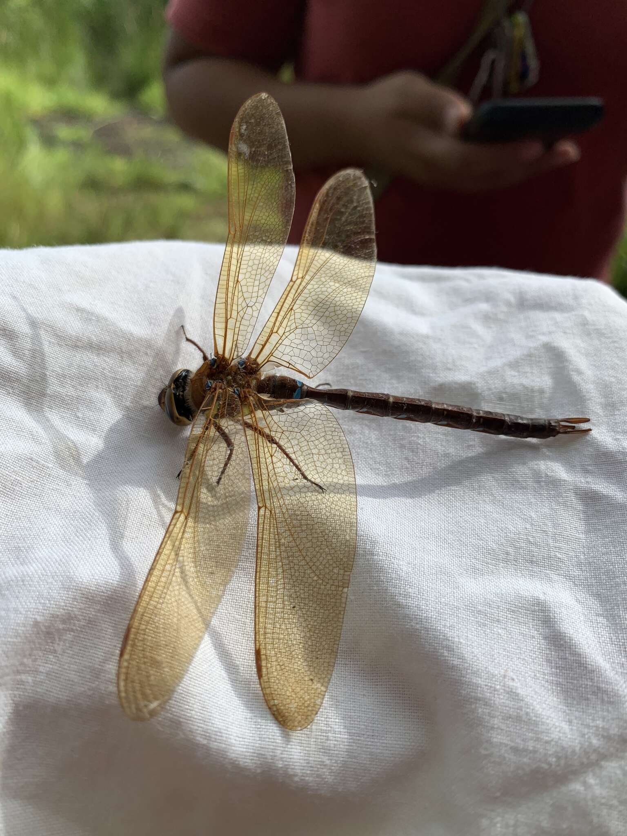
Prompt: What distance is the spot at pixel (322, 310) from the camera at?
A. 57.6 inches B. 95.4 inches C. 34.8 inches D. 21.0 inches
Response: D.

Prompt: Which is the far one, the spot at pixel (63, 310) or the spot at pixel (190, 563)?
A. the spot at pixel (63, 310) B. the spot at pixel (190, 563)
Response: A.

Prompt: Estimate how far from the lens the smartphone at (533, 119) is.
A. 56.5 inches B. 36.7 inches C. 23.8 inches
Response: C.

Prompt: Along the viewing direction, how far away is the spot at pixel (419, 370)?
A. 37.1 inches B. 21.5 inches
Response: B.

